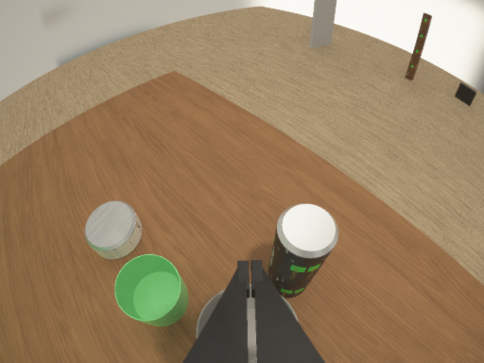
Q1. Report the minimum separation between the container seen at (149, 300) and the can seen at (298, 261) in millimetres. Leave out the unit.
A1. 97

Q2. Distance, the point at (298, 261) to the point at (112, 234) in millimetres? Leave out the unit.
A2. 246

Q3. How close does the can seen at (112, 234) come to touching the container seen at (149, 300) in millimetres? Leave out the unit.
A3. 42

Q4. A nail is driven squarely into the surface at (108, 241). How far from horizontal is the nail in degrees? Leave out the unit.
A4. 89

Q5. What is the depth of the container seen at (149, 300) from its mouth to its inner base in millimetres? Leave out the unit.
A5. 48

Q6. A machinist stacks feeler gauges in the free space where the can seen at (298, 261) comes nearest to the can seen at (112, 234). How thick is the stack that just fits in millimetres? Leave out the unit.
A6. 183

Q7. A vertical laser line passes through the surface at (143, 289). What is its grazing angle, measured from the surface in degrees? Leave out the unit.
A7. 90

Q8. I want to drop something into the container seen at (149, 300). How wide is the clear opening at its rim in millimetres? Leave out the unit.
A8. 76

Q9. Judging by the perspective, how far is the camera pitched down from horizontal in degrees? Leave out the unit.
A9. 49

